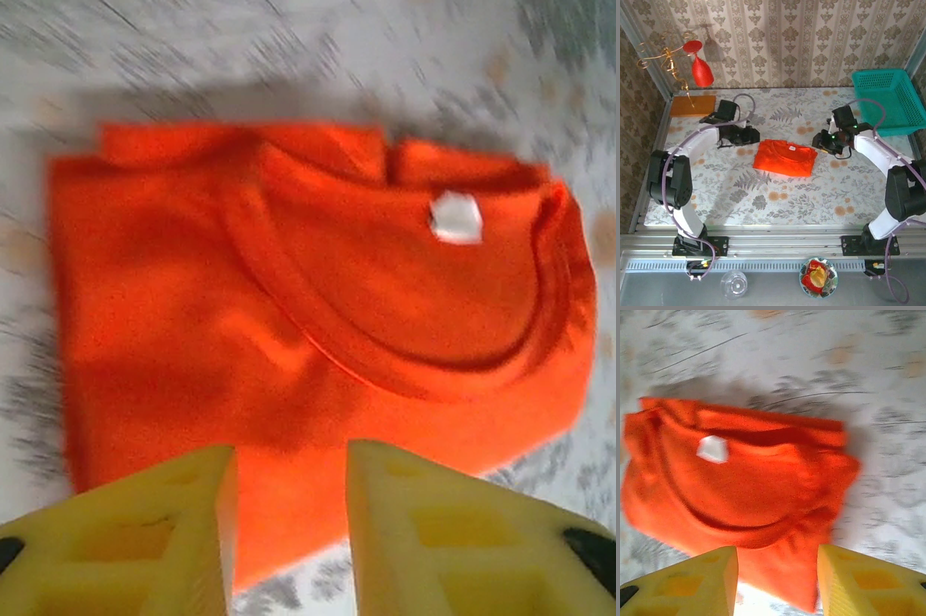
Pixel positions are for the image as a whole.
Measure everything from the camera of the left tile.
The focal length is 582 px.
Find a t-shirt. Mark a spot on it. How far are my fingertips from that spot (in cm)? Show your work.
Where the fingertips would meet: pixel (292, 472), depth ≈ 9.4 cm
T-shirt: pixel (306, 319), depth ≈ 18.7 cm
Forward = object depth - fingertip depth = 18.7 - 9.4 = 9.3 cm
Right of the fingertips ≈ 0.6 cm
Down from the fingertips ≈ -1.5 cm
Straight-line distance = √(forward² + right² + down²) = √(9.3² + 0.6² + (-1.5)²) = 9.4 cm
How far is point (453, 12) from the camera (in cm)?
27.5
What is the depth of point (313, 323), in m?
0.189
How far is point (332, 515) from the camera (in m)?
0.191
